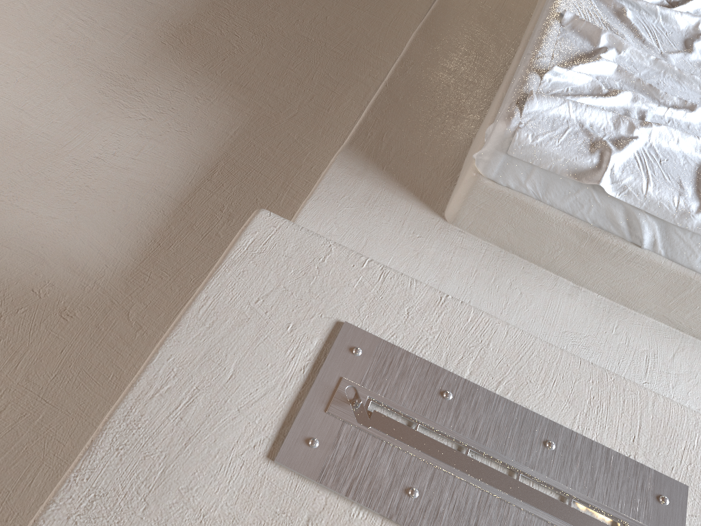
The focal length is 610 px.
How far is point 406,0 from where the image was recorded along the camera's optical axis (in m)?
2.86

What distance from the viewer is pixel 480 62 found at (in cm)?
236

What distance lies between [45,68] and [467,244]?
1.63 meters

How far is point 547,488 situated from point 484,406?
0.18 m

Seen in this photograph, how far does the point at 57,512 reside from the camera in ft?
3.01

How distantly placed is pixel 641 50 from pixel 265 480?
160 cm

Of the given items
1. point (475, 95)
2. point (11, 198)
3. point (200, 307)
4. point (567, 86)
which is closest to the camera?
point (200, 307)

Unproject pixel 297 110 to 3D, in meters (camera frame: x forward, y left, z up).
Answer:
(2.32, 0.20, 0.58)

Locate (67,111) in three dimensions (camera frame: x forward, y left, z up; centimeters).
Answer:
(210, 98, 52)

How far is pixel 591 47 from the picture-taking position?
1795 millimetres

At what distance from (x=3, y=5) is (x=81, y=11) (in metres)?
0.28

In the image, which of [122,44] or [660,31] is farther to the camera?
[122,44]

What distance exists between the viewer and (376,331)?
1192 mm

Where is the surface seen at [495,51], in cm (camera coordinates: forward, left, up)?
(242, -58, 84)

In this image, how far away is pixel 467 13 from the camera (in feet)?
8.28

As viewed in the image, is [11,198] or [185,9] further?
[185,9]

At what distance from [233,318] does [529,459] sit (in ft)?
1.98

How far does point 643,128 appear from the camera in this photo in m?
1.59

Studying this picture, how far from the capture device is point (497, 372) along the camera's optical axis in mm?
1194

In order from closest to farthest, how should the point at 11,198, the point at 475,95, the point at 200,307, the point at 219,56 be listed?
the point at 200,307 < the point at 11,198 < the point at 475,95 < the point at 219,56

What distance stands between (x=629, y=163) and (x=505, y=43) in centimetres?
113

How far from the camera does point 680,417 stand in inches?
47.8

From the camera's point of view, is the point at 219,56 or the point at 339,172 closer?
the point at 339,172
